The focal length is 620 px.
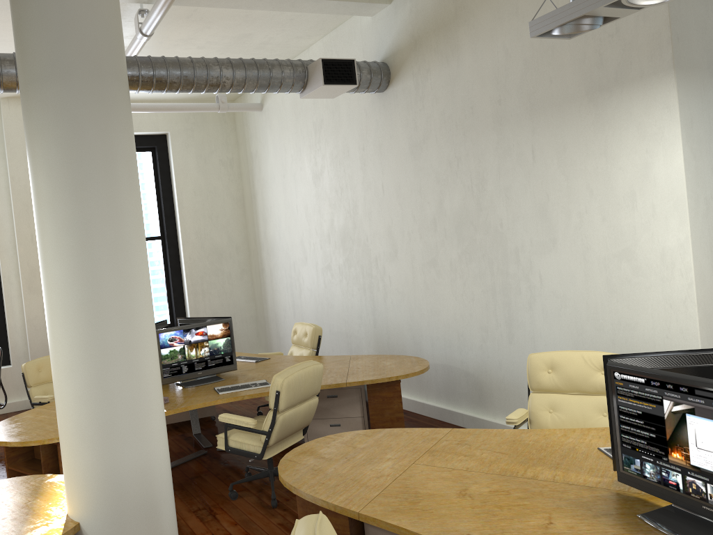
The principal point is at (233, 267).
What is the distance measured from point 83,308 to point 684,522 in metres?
2.49

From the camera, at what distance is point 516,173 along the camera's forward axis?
202 inches

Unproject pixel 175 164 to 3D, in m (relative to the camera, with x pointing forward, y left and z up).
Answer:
(9.88, 0.92, 1.65)

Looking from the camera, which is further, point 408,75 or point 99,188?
point 408,75

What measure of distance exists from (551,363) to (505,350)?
1327 millimetres

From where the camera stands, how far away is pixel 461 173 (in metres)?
5.71

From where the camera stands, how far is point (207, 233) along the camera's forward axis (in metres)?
10.1

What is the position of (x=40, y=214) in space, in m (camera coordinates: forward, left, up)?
(2.86, 0.89, 0.24)

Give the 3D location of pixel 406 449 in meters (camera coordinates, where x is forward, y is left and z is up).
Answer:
(3.37, -0.95, -0.99)

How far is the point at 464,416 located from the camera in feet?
19.5

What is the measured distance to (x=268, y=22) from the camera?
6.91m

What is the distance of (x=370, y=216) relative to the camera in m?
7.08

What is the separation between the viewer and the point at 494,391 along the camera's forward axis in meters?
5.62

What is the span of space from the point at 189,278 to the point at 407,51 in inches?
198

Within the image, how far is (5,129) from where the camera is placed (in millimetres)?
8698

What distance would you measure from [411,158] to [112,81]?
166 inches

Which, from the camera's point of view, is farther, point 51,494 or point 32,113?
point 51,494

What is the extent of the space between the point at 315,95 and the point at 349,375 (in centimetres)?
282

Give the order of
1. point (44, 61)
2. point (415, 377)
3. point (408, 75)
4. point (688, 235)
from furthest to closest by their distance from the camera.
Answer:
1. point (415, 377)
2. point (408, 75)
3. point (688, 235)
4. point (44, 61)

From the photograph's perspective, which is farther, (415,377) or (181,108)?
(181,108)

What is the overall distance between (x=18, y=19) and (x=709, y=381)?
312 cm

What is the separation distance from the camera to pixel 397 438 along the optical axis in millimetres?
3574

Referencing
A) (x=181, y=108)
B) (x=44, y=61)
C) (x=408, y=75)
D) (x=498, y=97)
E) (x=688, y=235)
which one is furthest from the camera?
(x=181, y=108)
